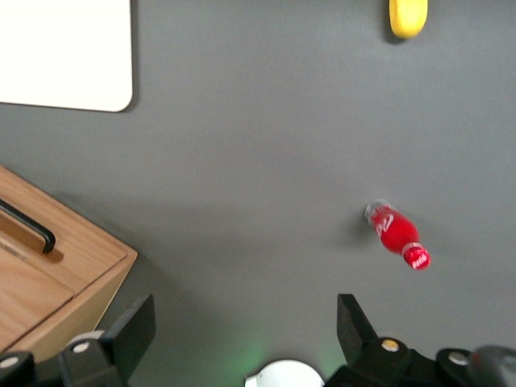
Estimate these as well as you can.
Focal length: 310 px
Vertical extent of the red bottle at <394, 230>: 7.5 inches
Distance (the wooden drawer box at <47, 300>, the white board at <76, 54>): 15.6 inches
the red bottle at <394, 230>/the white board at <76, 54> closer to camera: the red bottle
